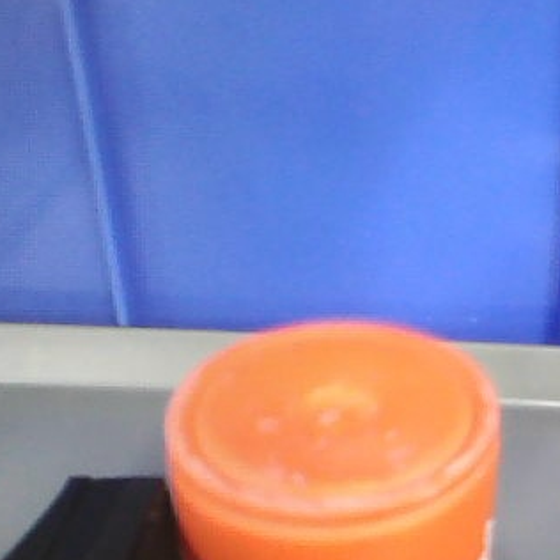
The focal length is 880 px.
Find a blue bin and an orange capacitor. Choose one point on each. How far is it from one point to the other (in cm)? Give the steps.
Blue bin: at (537, 119), depth ≈ 24.6 cm
Orange capacitor: at (332, 445), depth ≈ 10.9 cm
Difference in the image plane ≈ 8.2 cm
Depth difference = 24.6 - 10.9 = 13.7 cm
Distance = sqrt(difference in the image plane^2 + depth difference^2) = sqrt(8.2^2 + 13.7^2) = 16.0 cm
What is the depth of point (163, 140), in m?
0.25
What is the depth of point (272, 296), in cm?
27.4
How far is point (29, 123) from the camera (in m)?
0.25
